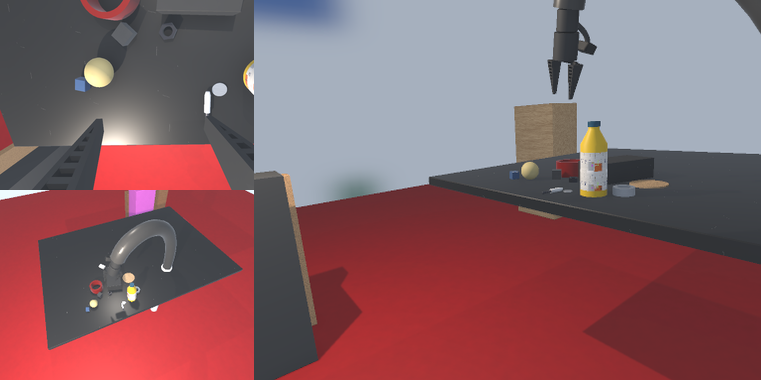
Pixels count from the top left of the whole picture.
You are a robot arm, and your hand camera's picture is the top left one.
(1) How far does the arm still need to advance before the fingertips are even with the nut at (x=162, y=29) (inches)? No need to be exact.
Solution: 9 inches.
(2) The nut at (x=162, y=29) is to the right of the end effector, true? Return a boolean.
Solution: True
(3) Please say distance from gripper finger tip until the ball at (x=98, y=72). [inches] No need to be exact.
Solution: 9 inches.
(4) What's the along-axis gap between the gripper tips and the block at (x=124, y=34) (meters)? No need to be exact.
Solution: 0.24 meters.
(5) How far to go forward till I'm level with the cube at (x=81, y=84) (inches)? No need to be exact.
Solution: 10 inches.
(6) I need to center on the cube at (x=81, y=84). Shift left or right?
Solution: Left.
